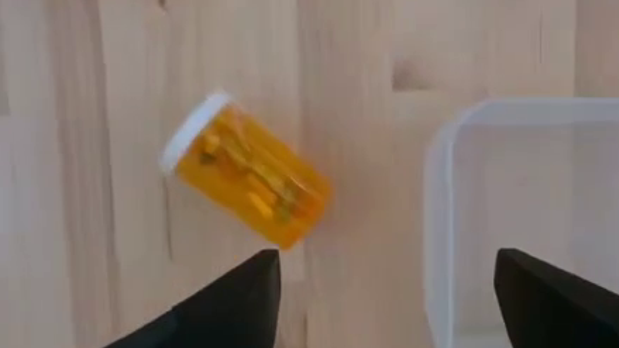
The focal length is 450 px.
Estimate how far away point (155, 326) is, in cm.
6.6
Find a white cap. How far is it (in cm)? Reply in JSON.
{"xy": [216, 102], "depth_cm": 18.7}
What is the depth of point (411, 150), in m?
0.230
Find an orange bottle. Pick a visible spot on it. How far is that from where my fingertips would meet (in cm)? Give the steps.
Where the fingertips would meet: at (389, 270), depth: about 10.9 cm
Orange bottle: at (226, 157), depth: about 18.8 cm
Forward = object depth - fingertip depth = 18.8 - 10.9 = 7.9 cm
Right of the fingertips: about -6.0 cm
Down from the fingertips: about -3.4 cm
Straight-line distance = sqrt(forward^2 + right^2 + down^2) = sqrt(7.9^2 + (-6.0)^2 + (-3.4)^2) = 10.5 cm
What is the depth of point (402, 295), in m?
0.237
